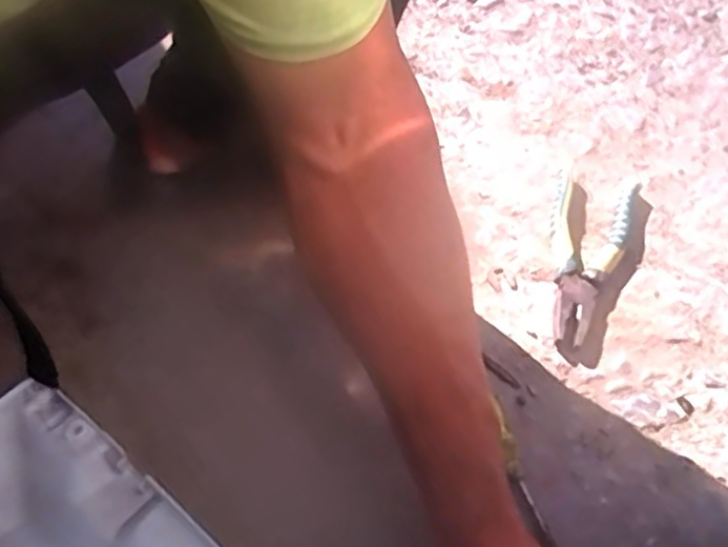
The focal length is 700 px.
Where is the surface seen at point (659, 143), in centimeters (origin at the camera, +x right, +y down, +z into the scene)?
(30.0, -13.2, 70.8)

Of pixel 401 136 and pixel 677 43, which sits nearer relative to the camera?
pixel 401 136

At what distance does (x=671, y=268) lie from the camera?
60.2 cm

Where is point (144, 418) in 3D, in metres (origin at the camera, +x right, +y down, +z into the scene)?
(-0.164, 0.108, 0.520)

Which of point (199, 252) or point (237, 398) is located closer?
point (237, 398)

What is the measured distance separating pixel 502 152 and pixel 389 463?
13.52 inches

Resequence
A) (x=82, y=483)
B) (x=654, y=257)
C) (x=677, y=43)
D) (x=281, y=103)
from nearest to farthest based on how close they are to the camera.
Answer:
(x=281, y=103) < (x=82, y=483) < (x=654, y=257) < (x=677, y=43)

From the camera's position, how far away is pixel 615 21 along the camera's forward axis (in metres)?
0.840

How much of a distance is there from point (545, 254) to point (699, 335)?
13.8 cm

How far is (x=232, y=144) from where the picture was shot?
22.35 inches

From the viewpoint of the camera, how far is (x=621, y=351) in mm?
556

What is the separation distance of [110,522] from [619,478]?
0.342 meters

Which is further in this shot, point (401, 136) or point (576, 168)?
point (576, 168)

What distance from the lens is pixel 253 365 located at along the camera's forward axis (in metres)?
0.561

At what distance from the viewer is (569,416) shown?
1.718 ft

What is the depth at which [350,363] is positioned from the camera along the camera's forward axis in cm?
55.2

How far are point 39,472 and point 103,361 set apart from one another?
106 mm

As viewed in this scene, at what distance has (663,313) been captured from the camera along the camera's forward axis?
0.574 metres

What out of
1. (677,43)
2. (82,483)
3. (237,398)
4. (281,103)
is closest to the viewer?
(281,103)

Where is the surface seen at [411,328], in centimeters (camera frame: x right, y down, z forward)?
(2.4, 2.8, 35.8)

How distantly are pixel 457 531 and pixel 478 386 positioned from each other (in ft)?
0.260

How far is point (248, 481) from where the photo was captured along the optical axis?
1.648 feet

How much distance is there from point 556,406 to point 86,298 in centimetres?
39.1
